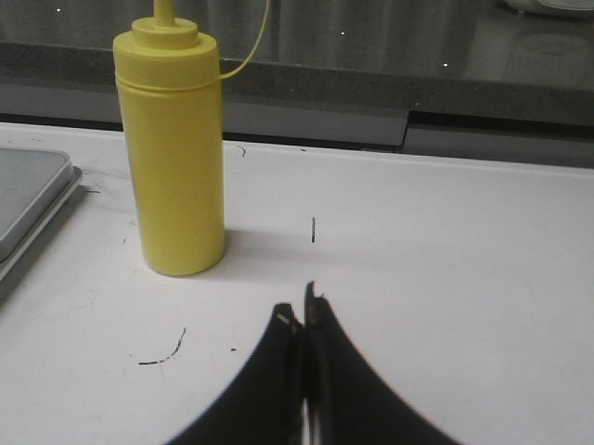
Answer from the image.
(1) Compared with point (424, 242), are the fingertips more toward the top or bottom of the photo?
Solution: Bottom.
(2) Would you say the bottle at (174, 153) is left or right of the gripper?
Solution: Left.
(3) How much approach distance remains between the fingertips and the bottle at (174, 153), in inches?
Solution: About 7.0 inches.
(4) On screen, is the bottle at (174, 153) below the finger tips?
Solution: No.
